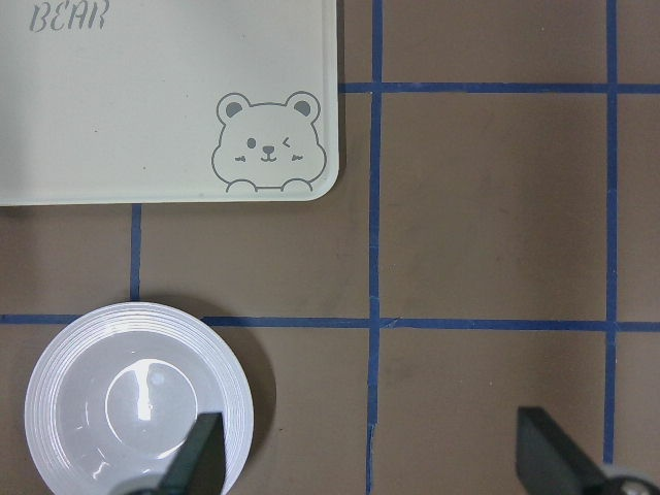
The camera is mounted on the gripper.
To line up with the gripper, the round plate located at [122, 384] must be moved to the right in this image.
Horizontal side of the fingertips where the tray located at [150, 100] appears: left
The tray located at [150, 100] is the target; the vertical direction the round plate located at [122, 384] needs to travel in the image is up.
